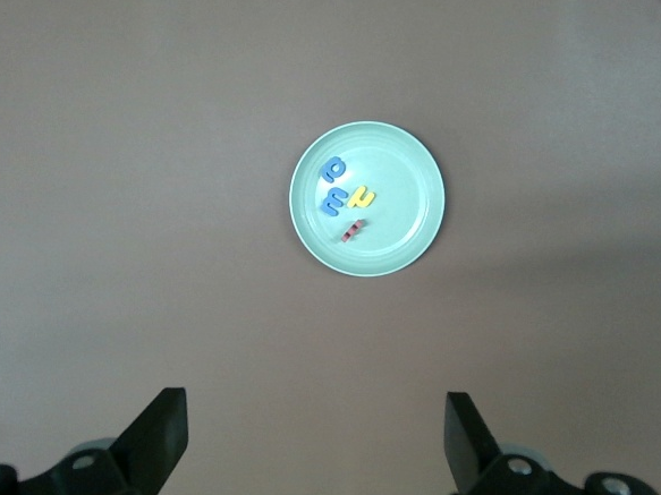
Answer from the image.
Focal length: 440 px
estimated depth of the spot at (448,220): 22.7 in.
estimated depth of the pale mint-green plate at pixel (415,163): 22.1 in.
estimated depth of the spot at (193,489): 27.3 in.
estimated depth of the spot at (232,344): 25.4 in.
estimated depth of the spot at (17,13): 24.2 in.
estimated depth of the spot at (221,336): 25.4 in.
